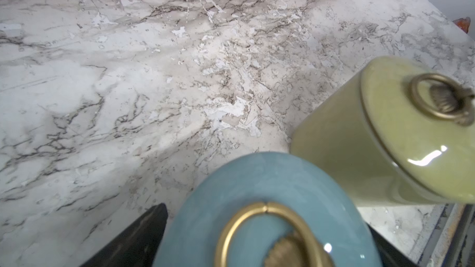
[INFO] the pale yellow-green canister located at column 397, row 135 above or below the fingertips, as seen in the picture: above
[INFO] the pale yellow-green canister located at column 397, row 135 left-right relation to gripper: right
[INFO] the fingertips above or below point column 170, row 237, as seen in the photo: above
